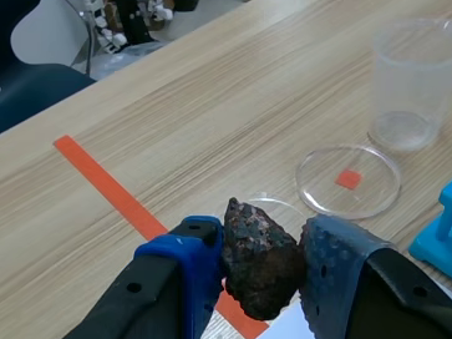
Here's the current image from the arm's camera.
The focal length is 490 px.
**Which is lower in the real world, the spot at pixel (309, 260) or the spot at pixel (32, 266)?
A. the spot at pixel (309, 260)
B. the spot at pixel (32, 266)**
B

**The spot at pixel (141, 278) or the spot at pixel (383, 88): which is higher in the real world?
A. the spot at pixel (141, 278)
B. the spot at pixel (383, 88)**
A

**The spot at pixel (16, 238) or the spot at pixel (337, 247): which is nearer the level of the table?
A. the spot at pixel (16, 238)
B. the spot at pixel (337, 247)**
A

